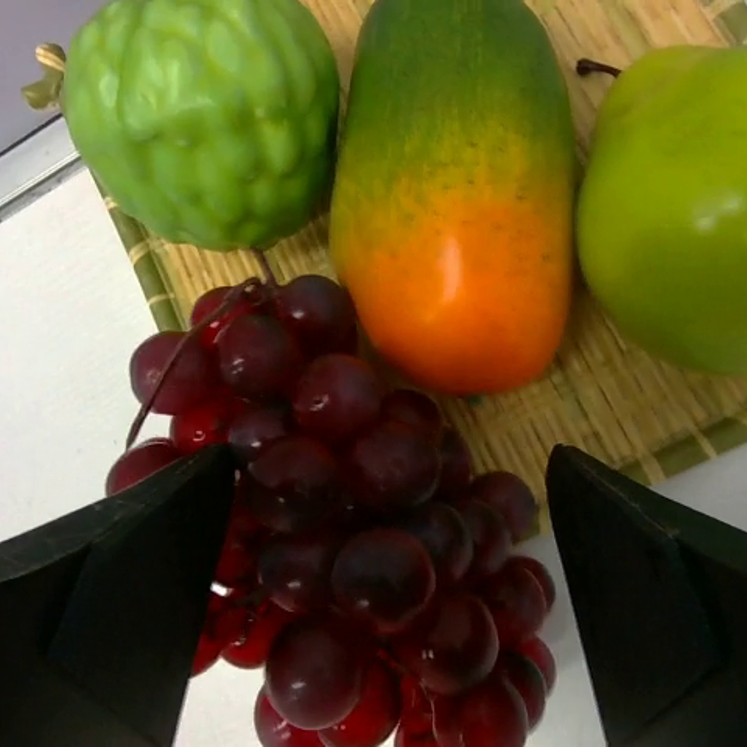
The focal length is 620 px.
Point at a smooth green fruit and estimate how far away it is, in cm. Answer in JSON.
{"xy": [746, 196], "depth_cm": 11.9}
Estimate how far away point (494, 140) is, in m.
0.141
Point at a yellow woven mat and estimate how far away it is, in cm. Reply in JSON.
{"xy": [627, 388], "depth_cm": 17.8}
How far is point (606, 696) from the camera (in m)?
0.109
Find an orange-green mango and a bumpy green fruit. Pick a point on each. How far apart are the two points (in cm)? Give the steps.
Orange-green mango: at (453, 187), depth ≈ 14.0 cm
Bumpy green fruit: at (199, 117), depth ≈ 14.4 cm
Gap across the image ≈ 6.2 cm
Depth gap = 14.4 - 14.0 = 0.4 cm
Distance = √(gap across the image² + depth gap²) = √(6.2² + 0.4²) = 6.2 cm
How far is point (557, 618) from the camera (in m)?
0.183
